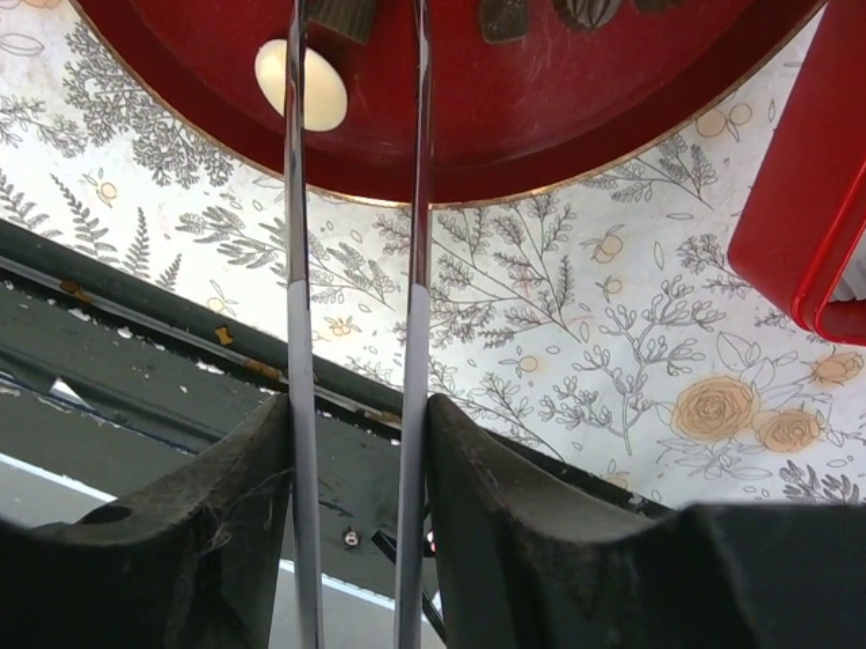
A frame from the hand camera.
distance from camera to the red box near (859, 98)?

19.0 centimeters

L/R offset to the red plate near (560, 98) from the tips?

right: 8.0 centimeters

Lateral offset, tool tip to the red box near (859, 98)?

right: 16.4 centimeters

Along the gripper's pointing direction, would the red plate near (560, 98) lie beyond a 10 centimeters advance? Reply YES or NO.

YES

